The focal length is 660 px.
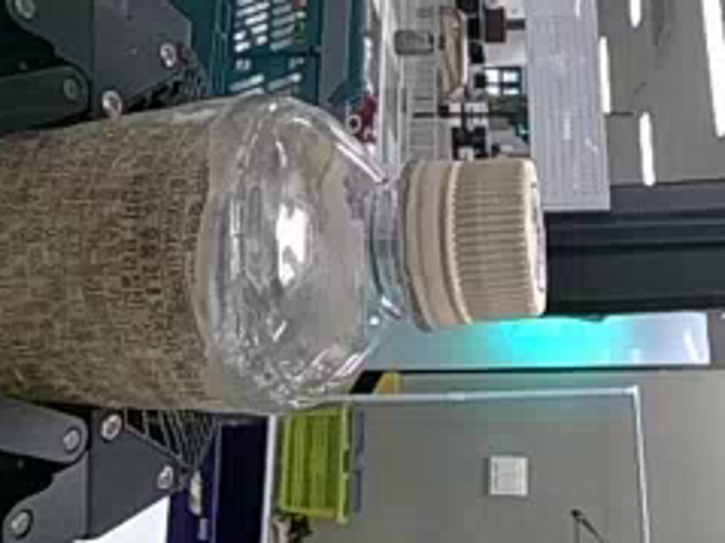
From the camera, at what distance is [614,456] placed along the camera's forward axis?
2.114m

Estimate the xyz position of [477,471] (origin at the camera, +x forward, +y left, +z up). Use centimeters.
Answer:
(221.8, -39.5, -68.2)

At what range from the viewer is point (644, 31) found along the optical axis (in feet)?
20.498

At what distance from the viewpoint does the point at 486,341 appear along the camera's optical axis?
7.600 feet

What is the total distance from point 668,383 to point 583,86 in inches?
42.71

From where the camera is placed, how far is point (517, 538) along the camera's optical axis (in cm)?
214.0

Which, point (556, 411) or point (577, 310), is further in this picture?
point (556, 411)

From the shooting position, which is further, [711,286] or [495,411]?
[495,411]

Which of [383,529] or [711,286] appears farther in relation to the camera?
[383,529]

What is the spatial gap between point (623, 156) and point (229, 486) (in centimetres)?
590.9

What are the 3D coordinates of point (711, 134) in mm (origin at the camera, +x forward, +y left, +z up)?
(4499, -2557, 1006)

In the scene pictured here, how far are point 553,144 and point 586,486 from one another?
1.180 metres

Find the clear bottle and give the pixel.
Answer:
(83, 265)

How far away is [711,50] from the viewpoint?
444.3cm

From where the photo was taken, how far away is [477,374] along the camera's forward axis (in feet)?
7.579

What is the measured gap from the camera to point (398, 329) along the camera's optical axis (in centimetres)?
239.2

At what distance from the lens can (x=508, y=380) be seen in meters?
2.284

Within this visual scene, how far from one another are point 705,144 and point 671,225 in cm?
369.3
